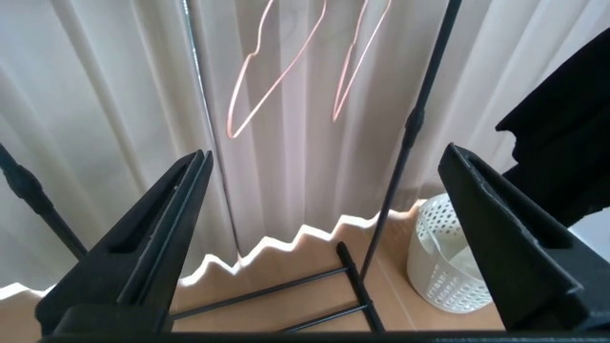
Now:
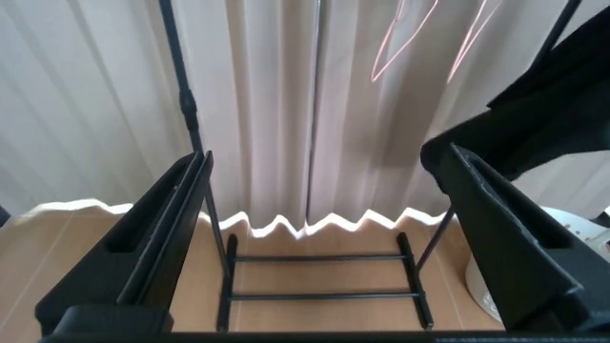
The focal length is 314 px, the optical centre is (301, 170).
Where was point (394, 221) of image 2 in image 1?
[330, 232]
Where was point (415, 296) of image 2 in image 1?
[364, 308]
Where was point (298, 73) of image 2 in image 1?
[185, 107]
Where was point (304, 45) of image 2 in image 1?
[182, 75]
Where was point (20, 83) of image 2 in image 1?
out of view
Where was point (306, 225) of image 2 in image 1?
[240, 257]
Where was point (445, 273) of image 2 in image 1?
[389, 274]
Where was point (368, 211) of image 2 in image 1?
[302, 225]
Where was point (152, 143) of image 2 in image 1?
[22, 215]
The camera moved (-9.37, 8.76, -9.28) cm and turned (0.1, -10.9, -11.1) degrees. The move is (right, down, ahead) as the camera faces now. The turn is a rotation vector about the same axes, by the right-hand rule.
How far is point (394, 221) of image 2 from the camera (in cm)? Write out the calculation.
Same point in image 1: (330, 232)
Lens distortion: small
Corrected for the turn = (330, 232) rotated by (-0.1, 10.9, 11.1) degrees = (379, 245)
Shift in y = 245 - 221 = 24 px
Pixels from centre = 245 - 170 = 75 px
Depth = (focal length * move down - pixels from centre * move ahead) / shift = (314 * 8.76 - 75 * (-9.28)) / 24 = (2750.64 - (-696)) / 24 = 3446.64 / 24 = 143.6 cm
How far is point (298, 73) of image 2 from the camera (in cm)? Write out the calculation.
Same point in image 1: (185, 107)
Lens distortion: small
Corrected for the turn = (185, 107) rotated by (-0.1, 10.9, 11.1) degrees = (262, 96)
Shift in x = 262 - 298 = -36 px
Pixels from centre = 262 - 301 = -39 px
Depth = (focal length * move right - pixels from centre * move ahead) / shift = (314 * (-9.37) - (-39) * (-9.28)) / (-36) = (-2942.18 - 361.92) / (-36) = -3304.1 / (-36) = 91.8 cm
